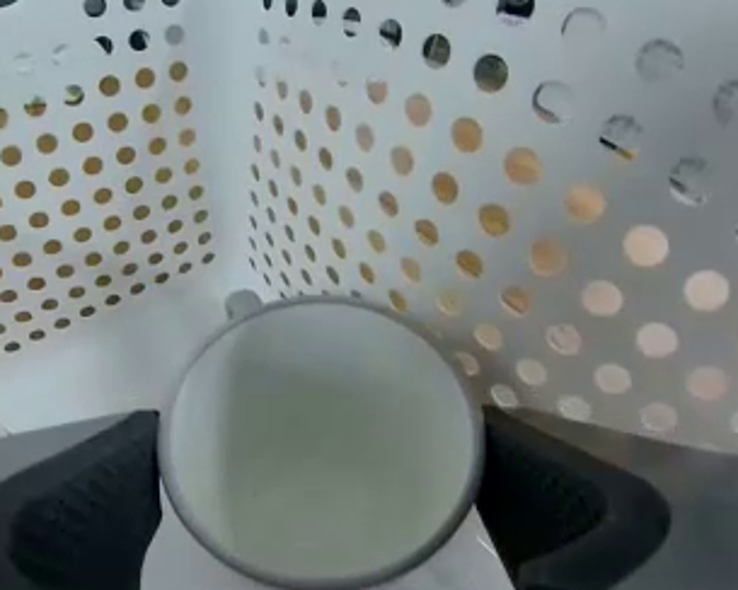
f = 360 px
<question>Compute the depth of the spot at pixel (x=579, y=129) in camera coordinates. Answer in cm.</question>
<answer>The camera is 6.7 cm from the spot at pixel (x=579, y=129).</answer>
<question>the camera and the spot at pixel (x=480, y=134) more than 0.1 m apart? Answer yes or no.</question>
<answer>no</answer>
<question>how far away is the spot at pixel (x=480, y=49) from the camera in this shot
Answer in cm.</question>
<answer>7.2 cm, roughly.</answer>
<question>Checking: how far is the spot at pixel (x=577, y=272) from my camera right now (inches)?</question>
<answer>Roughly 3.2 in from the viewpoint.</answer>
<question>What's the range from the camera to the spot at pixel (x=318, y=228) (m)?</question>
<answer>The camera is 0.141 m from the spot at pixel (x=318, y=228).</answer>
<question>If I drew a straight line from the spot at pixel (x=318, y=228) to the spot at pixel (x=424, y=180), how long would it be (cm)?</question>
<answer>Best guess: 5.5 cm.</answer>
